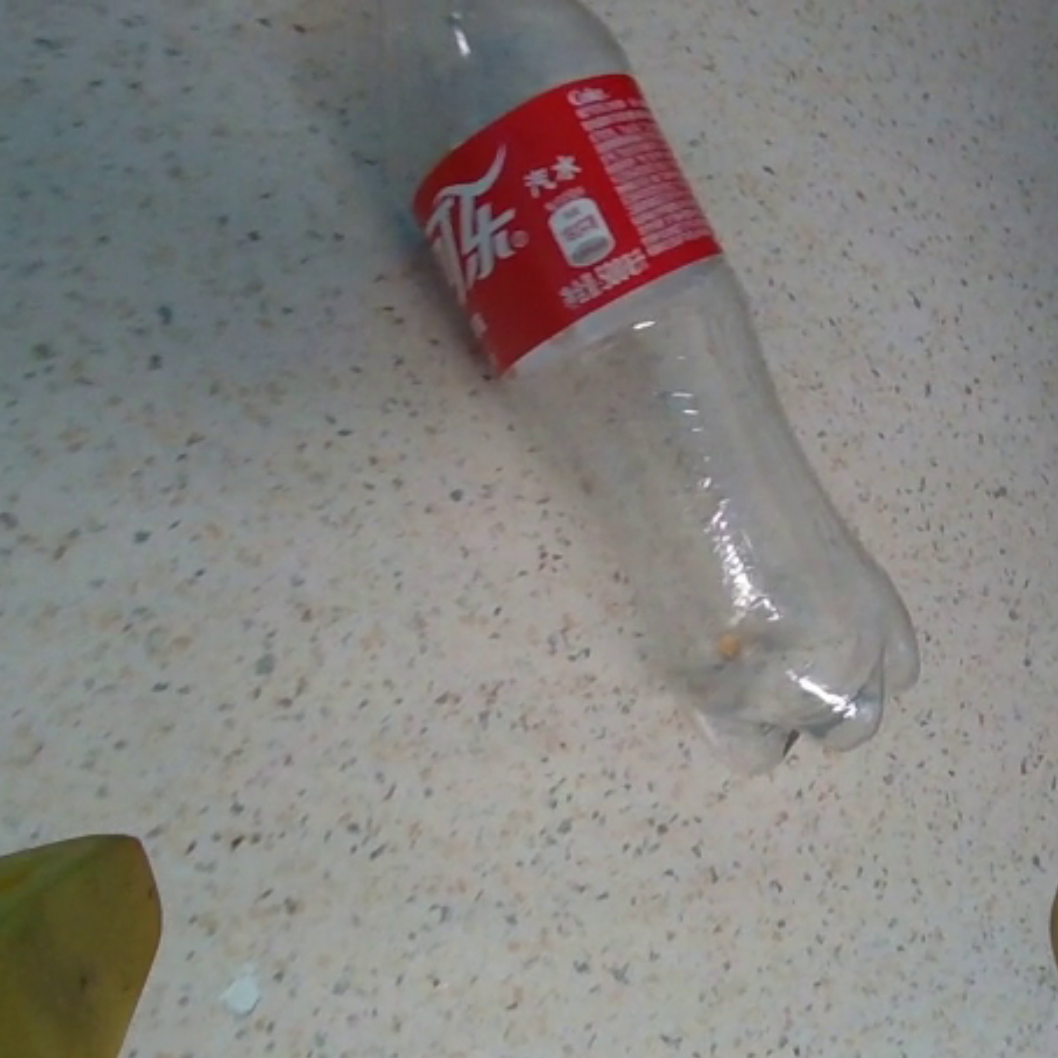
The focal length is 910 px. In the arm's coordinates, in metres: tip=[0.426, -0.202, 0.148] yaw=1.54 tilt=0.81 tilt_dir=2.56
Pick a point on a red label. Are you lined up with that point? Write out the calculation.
Red label: pixel (567, 208)
Spot straight below the gripper: (328, 802)
Gap right in the image: about 0.029 m
Gap up in the image: about 0.125 m
Image right, in the arm's axes = (cos(yaw), sin(yaw)) = (cos(1.54), sin(1.54)) = (0.031, 1.000)
Image up, in the arm's axes = (-sin(yaw), cos(yaw)) = (-1.000, 0.031)
Move = gap right * image right + gap up * image up = 0.029 * (0.031, 1.000) + 0.125 * (-1.000, 0.031) = (-0.124, 0.033) m
Goal = tip + move = (0.426, -0.202) + (-0.124, 0.033) = (0.302, -0.169) m
Length of the move = sqrt((-0.124)^2 + 0.033^2) = 0.128 m
Lined up (within 0.02 m)? 0.128 >= 0.02, so no
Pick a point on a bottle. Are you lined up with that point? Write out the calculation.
Bottle: pixel (593, 280)
Spot straight below the gripper: (328, 802)
Gap right in the image: about 0.037 m
Gap up in the image: about 0.111 m
Image right, in the arm's axes = (cos(yaw), sin(yaw)) = (cos(1.54), sin(1.54)) = (0.031, 1.000)
Image up, in the arm's axes = (-sin(yaw), cos(yaw)) = (-1.000, 0.031)
Move = gap right * image right + gap up * image up = 0.037 * (0.031, 1.000) + 0.111 * (-1.000, 0.031) = (-0.110, 0.040) m
Goal = tip + move = (0.426, -0.202) + (-0.110, 0.040) = (0.316, -0.162) m
Length of the move = sqrt((-0.110)^2 + 0.040^2) = 0.117 m
Lined up (within 0.02 m)? 0.117 >= 0.02, so no
